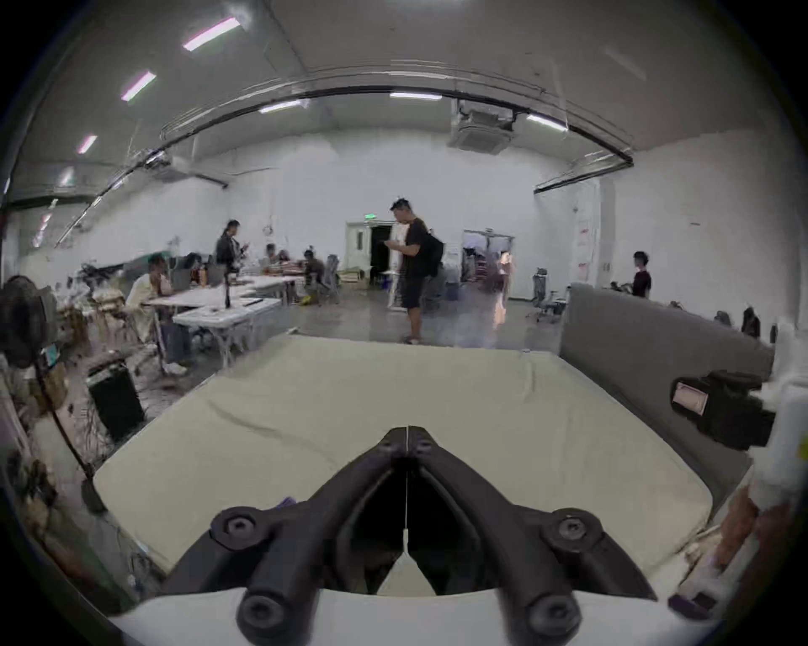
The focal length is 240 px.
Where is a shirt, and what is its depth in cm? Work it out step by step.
Pixel: (416, 234)
Opposite edges: (413, 277), (417, 217)
Apparent size = √((417 − 413)² + (277 − 217)²) = 60 px
Actual size ≈ 61.5 cm
Distance = focal length × actual size / apparent size = 240 × 61.5 / 60 = 246.0 cm
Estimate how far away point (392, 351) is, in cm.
139.5
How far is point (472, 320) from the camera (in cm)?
452.3
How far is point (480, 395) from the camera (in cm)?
96.2
